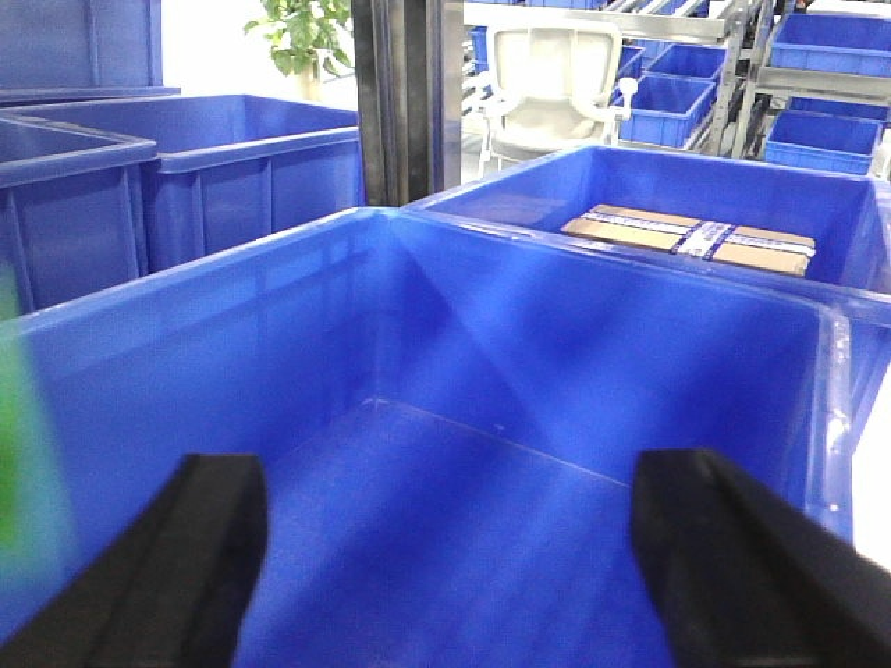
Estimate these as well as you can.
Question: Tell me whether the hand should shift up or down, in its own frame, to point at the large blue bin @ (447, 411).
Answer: down

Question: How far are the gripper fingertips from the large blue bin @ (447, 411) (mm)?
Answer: around 405 mm

